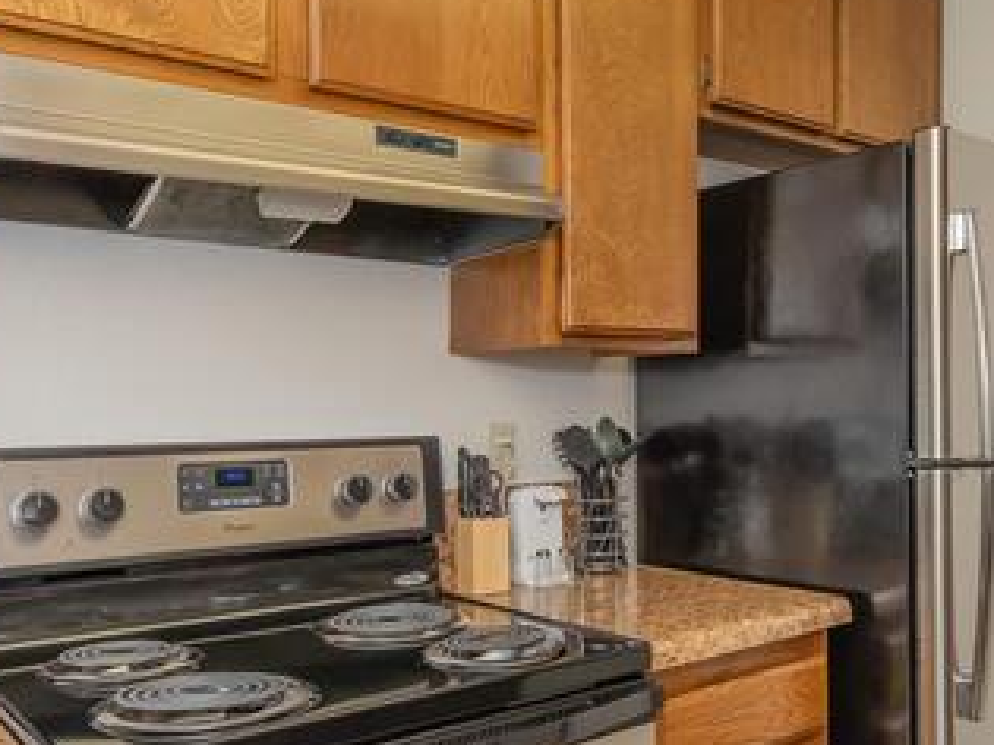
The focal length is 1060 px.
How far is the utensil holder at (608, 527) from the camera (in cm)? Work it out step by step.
Edge pixels: (604, 490), (604, 574)
Real size ≈ 16.9 cm
Size in the image = 574 - 490 = 84 px
Distance from the camera = focal length · real size / size in the image = 1060 · 16.9 / 84 = 213.3 cm
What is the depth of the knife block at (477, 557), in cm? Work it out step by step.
Edge pixels: (482, 516), (482, 598)
Real size ≈ 15.0 cm
Size in the image = 598 - 516 = 82 px
Distance from the camera = focal length · real size / size in the image = 1060 · 15.0 / 82 = 193.9 cm
